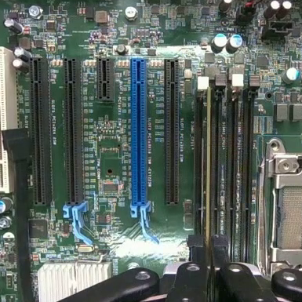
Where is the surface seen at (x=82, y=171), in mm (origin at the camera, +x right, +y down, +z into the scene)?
(-44, 13, 204)

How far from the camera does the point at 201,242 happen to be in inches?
5.58

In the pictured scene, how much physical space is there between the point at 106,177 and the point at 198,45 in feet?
0.338

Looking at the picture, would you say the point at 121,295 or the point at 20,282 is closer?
the point at 121,295

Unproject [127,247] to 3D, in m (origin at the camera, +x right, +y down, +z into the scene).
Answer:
(-0.015, 0.064, 0.207)

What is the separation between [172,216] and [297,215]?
83mm

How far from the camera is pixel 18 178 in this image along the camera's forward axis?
19.3 cm

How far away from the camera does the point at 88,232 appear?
20.9 cm

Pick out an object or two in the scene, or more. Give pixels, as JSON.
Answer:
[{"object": "thin green ram stick", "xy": [208, 154]}]

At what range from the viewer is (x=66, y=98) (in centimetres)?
19.8

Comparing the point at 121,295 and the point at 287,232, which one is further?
the point at 287,232

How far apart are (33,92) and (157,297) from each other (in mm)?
148

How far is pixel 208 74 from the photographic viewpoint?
0.630 feet

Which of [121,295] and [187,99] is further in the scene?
[187,99]

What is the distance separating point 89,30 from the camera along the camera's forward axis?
0.651 feet

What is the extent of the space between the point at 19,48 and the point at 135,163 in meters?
0.096

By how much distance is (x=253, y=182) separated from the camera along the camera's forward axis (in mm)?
197

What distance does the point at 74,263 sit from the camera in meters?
0.208
